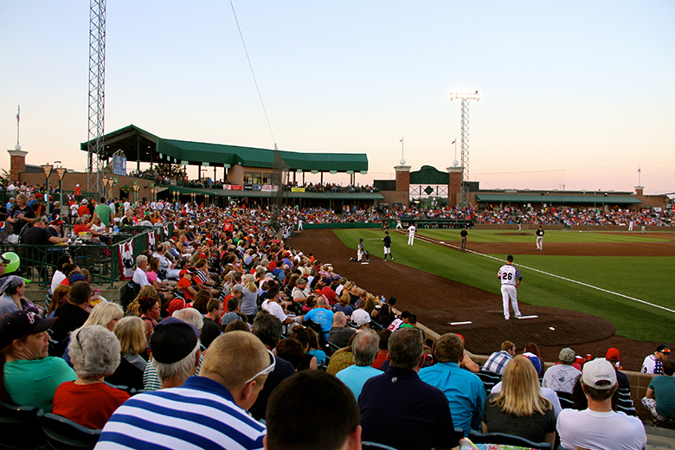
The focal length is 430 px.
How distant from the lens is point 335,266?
24547 millimetres

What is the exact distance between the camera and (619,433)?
3520mm

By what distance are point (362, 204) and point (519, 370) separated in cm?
6854

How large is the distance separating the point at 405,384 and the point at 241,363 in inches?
59.6

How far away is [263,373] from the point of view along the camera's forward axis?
2297 millimetres

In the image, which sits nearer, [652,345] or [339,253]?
[652,345]

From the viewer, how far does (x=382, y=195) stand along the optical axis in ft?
238

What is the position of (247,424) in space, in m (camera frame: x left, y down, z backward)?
(0.41, 0.90, -1.93)

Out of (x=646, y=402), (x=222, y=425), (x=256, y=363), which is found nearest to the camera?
(x=222, y=425)

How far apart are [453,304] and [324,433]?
48.1 feet

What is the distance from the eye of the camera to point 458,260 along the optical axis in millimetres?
26125

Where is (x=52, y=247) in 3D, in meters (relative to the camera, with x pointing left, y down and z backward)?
(6.57, 0.53, -9.89)

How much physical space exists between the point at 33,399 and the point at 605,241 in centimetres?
4540

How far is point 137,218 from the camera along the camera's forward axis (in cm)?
1964

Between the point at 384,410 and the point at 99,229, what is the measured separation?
1143 centimetres

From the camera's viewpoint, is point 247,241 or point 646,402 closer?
point 646,402

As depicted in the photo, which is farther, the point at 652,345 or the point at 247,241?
the point at 247,241

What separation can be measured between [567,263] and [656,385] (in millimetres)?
20084

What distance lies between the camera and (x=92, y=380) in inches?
122

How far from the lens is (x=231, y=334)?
236 cm

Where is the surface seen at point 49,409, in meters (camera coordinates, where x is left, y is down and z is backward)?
(2.32, 1.49, -3.47)

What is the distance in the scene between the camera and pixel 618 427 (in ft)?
11.6

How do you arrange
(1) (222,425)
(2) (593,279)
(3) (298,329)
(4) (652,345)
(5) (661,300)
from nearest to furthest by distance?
(1) (222,425) → (3) (298,329) → (4) (652,345) → (5) (661,300) → (2) (593,279)
